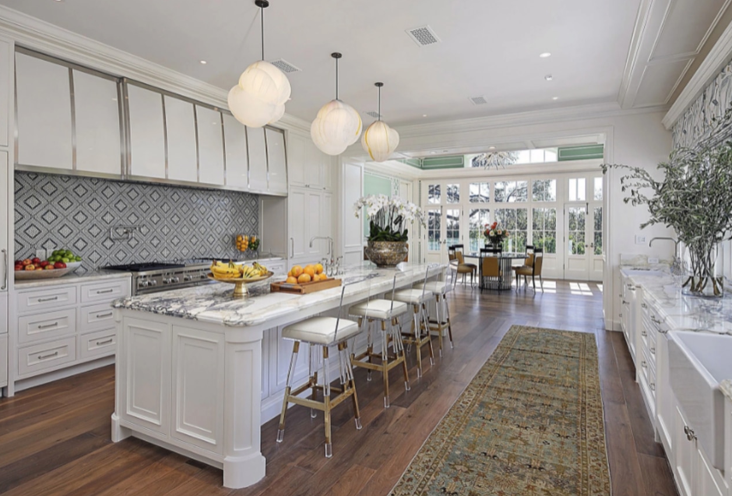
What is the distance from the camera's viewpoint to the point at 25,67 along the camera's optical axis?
11.4 feet

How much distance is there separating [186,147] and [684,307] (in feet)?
15.7

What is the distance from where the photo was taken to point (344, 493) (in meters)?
2.08

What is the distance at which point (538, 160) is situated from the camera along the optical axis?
10.6 metres

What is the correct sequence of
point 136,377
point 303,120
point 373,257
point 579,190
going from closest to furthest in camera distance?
point 136,377 → point 373,257 → point 303,120 → point 579,190

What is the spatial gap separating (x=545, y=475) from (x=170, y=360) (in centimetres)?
215

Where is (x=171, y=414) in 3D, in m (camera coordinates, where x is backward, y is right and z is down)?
(-2.36, -1.10, 0.94)

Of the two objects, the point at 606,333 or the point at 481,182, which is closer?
the point at 606,333

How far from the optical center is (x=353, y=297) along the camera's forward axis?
9.99ft

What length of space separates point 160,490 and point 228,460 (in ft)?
1.15

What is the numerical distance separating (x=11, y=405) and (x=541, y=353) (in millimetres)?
4696

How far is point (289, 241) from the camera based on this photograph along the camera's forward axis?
249 inches

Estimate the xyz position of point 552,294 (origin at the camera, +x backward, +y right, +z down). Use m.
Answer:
(-8.30, 3.71, 0.93)

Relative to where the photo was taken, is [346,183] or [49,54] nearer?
[49,54]

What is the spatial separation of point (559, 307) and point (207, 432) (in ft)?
20.5

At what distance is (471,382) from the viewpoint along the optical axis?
11.9ft

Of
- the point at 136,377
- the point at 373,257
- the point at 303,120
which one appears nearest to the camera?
the point at 136,377

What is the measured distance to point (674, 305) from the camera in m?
2.49

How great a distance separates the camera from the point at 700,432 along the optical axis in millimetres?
1373

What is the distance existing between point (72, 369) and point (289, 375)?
2498 mm

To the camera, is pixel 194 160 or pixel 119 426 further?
pixel 194 160

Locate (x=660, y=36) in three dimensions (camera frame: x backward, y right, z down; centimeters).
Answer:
(-332, 233, -168)

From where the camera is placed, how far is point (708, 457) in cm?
135
